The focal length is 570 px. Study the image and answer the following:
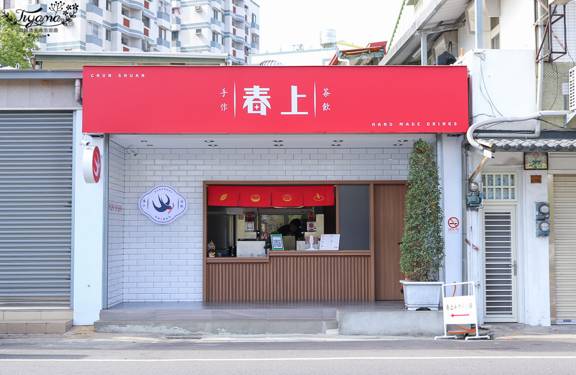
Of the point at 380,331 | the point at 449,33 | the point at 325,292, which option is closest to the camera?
the point at 380,331

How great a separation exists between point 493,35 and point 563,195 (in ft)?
14.9

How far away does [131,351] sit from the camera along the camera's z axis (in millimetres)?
9055

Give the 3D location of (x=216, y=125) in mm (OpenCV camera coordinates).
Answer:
(-1401, -1225, 11211)

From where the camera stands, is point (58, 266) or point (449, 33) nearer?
point (58, 266)

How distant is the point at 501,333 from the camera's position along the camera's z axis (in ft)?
34.7

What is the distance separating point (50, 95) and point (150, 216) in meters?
3.29

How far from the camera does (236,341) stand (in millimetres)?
10188

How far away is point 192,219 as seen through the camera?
12.9 m

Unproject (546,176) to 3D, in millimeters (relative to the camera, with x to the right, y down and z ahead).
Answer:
(5215, -221, 11492)

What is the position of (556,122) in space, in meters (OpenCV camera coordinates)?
(5.31, -1.29, 11.27)

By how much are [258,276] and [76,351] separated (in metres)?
4.75

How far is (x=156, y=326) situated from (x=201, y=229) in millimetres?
2694

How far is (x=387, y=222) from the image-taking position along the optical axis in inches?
514

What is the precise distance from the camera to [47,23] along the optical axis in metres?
41.3

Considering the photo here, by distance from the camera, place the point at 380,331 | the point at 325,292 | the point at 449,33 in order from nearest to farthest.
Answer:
the point at 380,331 → the point at 325,292 → the point at 449,33

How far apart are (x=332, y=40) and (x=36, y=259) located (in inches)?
930

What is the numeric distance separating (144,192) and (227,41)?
52514 millimetres

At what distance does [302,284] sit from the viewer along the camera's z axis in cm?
1286

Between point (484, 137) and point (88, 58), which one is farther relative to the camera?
point (88, 58)

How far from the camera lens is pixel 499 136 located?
36.6ft

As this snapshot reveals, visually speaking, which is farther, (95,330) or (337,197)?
(337,197)

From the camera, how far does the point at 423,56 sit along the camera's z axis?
1596 centimetres
